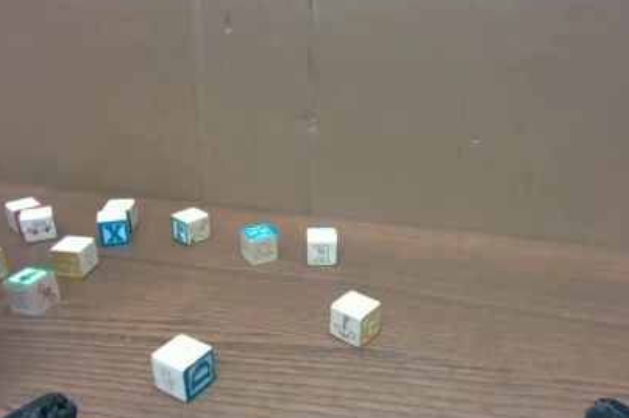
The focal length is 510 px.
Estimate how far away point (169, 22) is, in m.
0.594
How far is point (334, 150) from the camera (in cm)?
61.4
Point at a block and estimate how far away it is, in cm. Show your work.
Location: (183, 365)
Edges: (154, 351), (211, 381)
Span in the image = sqrt((211 - 154)^2 + (381 - 351)^2) = 64 px
True span ≈ 4.4 cm
Distance = focal length * true span / span in the image = 510 * 4.4 / 64 = 35.1 cm
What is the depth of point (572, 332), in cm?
43.5
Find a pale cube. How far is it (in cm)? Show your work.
Location: (30, 289)
Edges: (26, 267), (37, 314)
Span in the image = sqrt((37 - 26)^2 + (314 - 267)^2) = 48 px
True span ≈ 4.2 cm
Distance = focal length * true span / span in the image = 510 * 4.2 / 48 = 44.6 cm
